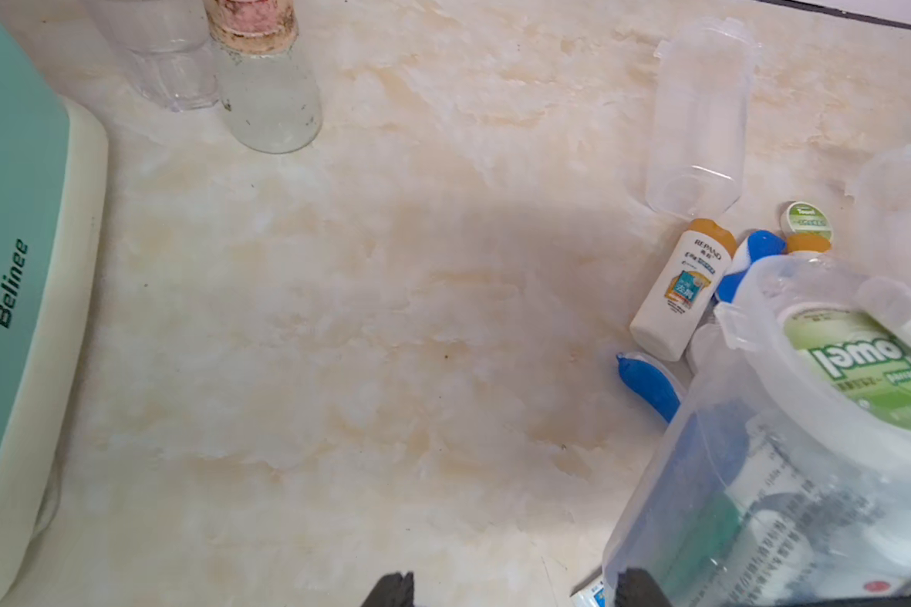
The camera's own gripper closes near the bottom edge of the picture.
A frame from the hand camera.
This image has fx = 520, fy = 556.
what correction lines the end effector up with the green label at pixel (885, 379)? horizontal and vertical
Reply in plain English.

The sideways and vertical offset from the gripper's axis to the green label at pixel (885, 379) is 8.4 cm right and 2.3 cm up.

how far forward along the approach axis is the green label at pixel (885, 379) relative to the finger tips
Reply in plain English.

The approach-axis offset between the TCP and the green label at pixel (885, 379) is 3.4 cm.

